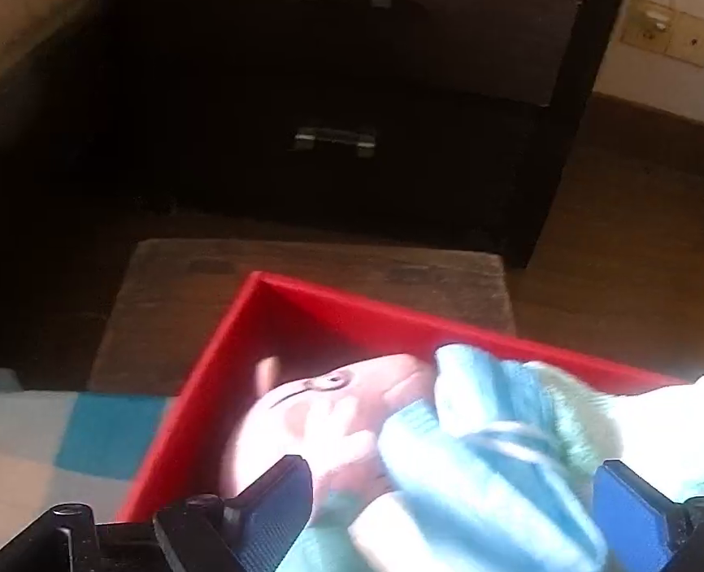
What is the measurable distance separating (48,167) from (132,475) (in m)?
0.413

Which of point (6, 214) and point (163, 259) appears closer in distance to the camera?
point (163, 259)

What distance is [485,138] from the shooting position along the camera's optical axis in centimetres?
65.4

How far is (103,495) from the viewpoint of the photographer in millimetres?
276

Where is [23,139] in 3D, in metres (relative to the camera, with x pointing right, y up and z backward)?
(-0.321, 0.143, -0.515)

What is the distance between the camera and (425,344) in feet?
0.919

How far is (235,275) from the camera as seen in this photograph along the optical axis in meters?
0.411

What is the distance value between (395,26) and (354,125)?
0.133m

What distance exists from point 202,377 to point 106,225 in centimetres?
59.3

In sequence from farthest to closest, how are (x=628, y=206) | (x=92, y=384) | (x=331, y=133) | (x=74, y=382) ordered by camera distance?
(x=628, y=206)
(x=331, y=133)
(x=74, y=382)
(x=92, y=384)

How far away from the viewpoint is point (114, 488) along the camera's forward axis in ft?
0.917

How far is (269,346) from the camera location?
0.297 meters

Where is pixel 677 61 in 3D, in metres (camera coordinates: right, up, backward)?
(0.549, 0.407, -0.901)

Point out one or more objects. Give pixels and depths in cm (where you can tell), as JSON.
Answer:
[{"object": "red box", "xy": [215, 368], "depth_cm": 26.1}, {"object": "pink plush toy", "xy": [329, 425]}]

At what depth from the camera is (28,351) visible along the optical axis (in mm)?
605

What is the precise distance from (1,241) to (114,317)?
233 millimetres

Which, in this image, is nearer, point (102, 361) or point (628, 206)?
point (102, 361)

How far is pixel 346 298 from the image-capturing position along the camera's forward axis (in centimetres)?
28.6
